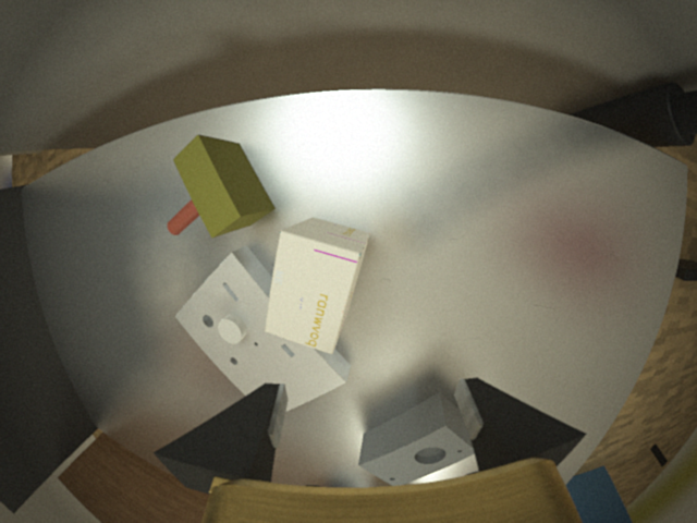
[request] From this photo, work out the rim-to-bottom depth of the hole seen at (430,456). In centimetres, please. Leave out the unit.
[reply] 1.2
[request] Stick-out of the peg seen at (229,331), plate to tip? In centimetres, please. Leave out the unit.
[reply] 1.3
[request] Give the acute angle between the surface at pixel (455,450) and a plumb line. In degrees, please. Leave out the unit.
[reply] 89
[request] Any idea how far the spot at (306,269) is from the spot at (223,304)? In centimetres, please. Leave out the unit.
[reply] 13.7
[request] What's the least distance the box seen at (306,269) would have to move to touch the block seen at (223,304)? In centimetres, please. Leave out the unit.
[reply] 1.0
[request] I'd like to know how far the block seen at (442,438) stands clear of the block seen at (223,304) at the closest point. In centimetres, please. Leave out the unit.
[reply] 10.0
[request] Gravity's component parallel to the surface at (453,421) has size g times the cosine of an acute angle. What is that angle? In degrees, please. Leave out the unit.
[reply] 0
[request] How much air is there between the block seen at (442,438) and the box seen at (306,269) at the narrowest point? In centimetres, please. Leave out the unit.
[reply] 15.3
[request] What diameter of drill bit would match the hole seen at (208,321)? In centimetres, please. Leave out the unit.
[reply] 1.6
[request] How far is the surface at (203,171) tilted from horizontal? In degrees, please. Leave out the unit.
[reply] 0
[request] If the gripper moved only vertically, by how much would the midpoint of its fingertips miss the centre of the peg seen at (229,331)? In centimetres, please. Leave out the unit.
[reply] 16.9
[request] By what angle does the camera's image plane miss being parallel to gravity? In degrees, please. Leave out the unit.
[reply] 72
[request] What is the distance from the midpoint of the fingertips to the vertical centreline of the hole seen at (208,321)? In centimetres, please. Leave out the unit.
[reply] 20.4
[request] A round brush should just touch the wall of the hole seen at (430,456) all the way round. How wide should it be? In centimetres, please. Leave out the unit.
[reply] 3.8
